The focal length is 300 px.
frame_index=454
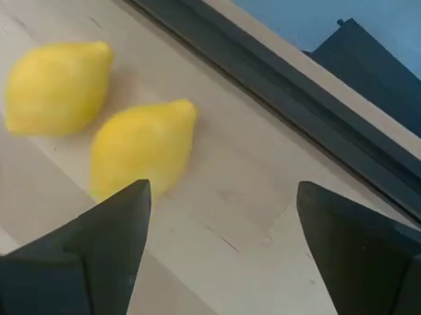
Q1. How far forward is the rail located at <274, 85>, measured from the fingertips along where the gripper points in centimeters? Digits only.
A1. 5.7

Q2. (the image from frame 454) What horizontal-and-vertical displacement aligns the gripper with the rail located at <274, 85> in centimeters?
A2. 2.7 to the right, then 3.3 up

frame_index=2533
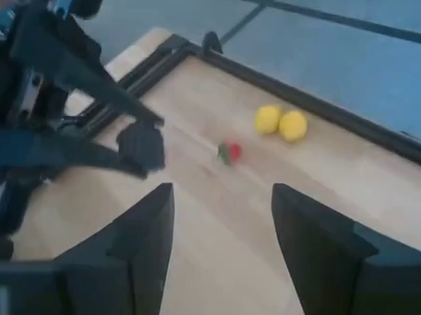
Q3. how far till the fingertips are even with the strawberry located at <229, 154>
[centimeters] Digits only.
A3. 36.5

